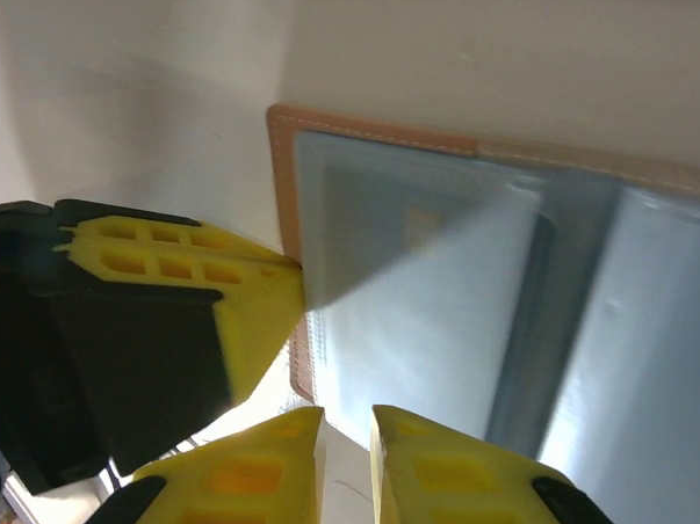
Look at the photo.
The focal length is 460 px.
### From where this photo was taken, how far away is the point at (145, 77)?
6.0 inches

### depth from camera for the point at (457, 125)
3.7 inches

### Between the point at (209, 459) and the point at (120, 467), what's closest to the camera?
the point at (209, 459)

